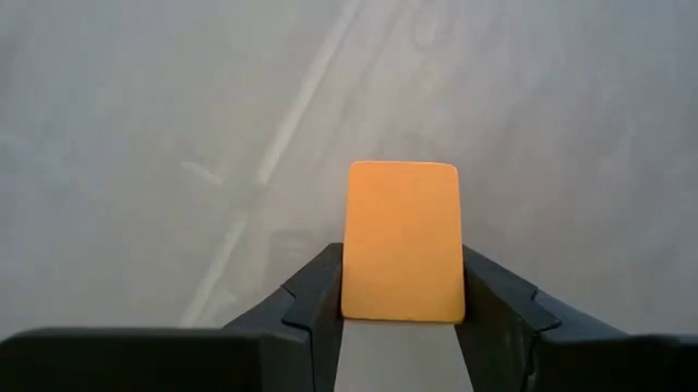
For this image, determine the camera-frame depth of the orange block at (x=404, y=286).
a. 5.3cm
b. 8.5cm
b
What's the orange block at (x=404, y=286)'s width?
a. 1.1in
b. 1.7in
a
